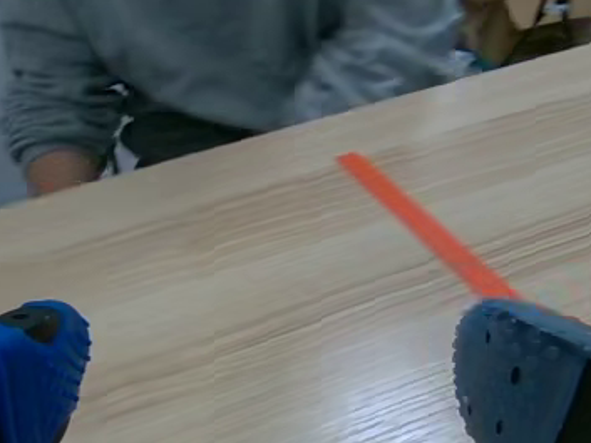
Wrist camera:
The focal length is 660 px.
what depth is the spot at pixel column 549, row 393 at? The camera is 102 millimeters from the spot at pixel column 549, row 393.
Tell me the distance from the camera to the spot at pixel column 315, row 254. Looks like 412 millimeters.
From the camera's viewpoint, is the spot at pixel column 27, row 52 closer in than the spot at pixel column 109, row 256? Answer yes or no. no
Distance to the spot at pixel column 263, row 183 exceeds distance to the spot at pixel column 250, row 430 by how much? Looks like 181 millimeters.
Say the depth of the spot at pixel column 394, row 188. It's roughly 469 millimeters from the lens.
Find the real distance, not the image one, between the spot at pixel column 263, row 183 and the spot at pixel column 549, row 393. Somewhere around 391 millimeters.
